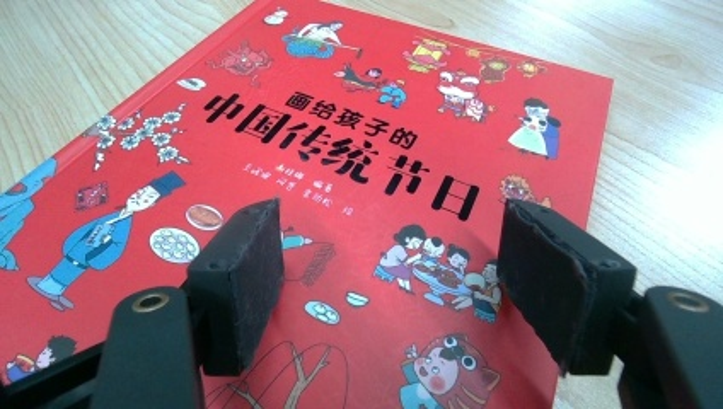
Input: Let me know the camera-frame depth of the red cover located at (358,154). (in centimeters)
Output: 13.2 centimeters
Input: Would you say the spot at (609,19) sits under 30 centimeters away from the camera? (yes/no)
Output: yes
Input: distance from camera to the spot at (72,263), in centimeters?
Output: 10.8 centimeters
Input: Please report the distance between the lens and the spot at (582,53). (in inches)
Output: 7.3 inches
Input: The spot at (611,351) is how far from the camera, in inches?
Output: 2.5 inches
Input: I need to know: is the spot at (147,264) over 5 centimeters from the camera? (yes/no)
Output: yes
